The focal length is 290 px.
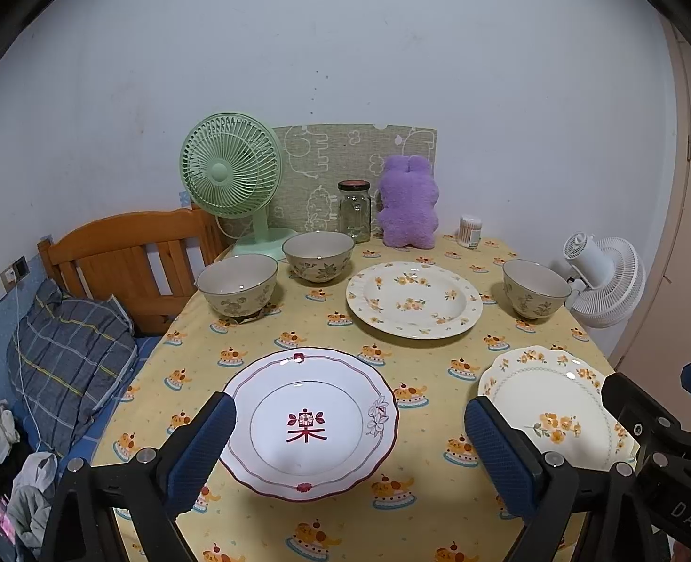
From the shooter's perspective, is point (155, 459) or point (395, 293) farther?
point (395, 293)

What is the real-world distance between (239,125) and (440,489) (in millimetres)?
587

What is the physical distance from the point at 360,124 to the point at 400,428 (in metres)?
0.65

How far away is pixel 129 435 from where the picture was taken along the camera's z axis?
0.23 m

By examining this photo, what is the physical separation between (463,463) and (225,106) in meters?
0.83

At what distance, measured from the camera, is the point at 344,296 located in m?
0.48

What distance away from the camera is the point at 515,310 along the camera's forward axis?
0.42 metres

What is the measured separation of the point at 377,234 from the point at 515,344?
17.93 inches

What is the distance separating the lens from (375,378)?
284 millimetres

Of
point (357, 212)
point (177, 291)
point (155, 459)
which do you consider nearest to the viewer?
point (155, 459)

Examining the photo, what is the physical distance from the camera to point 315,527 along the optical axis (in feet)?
0.56

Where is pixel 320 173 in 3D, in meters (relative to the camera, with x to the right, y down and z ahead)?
(-0.064, -0.272, 0.691)

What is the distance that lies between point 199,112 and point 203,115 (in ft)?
0.05

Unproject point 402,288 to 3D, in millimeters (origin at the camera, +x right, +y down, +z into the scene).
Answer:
(96, 12, 484)

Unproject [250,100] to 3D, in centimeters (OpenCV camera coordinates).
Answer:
(-23.3, -45.5, 59.0)

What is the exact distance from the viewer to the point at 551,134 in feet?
1.92

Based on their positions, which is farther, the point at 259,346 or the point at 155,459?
the point at 259,346

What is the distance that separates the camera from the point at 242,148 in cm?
44.8

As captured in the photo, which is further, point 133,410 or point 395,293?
point 395,293

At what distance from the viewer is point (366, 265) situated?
1.892 feet

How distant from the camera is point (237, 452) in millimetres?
213

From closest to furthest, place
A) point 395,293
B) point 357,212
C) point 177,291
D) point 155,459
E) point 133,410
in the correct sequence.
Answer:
point 155,459, point 133,410, point 395,293, point 357,212, point 177,291

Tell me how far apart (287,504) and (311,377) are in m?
0.15
